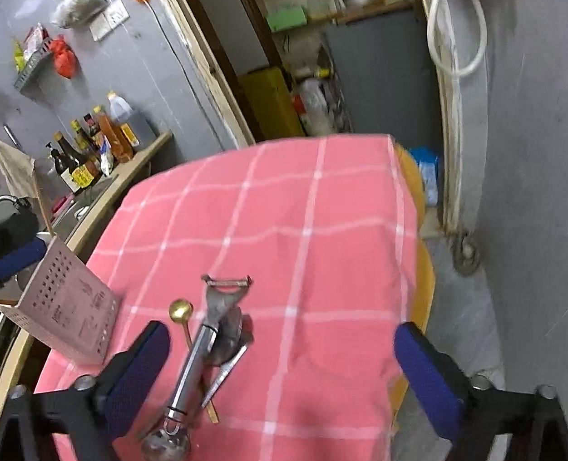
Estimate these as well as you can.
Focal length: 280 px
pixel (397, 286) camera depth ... 9.0 in
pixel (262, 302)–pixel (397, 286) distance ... 4.9 in
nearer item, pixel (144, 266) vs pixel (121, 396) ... pixel (121, 396)
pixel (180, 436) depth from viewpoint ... 6.8 in
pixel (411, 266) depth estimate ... 9.9 in
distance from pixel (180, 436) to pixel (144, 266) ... 9.7 in
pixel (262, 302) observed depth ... 10.0 in
